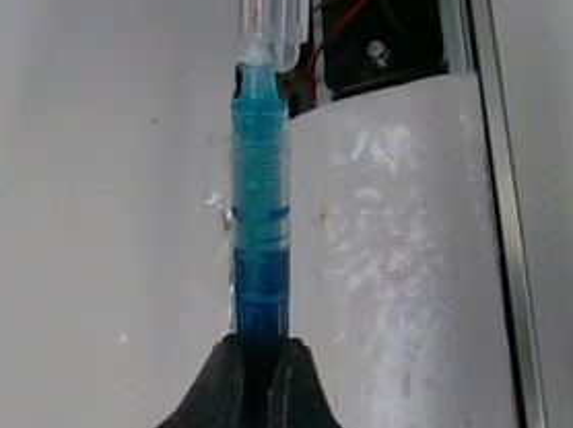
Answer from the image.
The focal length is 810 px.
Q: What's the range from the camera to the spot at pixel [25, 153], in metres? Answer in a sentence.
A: The camera is separated from the spot at pixel [25, 153] by 0.572 m.
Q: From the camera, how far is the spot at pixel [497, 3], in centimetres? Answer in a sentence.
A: The distance from the camera to the spot at pixel [497, 3] is 45.2 cm.
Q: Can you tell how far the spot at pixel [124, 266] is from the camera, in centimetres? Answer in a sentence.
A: The distance from the camera to the spot at pixel [124, 266] is 49.7 cm.
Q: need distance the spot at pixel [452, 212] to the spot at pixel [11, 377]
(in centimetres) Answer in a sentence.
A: The 3D distance between the spot at pixel [452, 212] and the spot at pixel [11, 377] comes to 29.0 cm.
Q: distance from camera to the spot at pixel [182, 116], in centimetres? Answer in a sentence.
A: The range from the camera to the spot at pixel [182, 116] is 52.4 cm.
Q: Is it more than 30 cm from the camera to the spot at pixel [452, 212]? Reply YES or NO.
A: YES
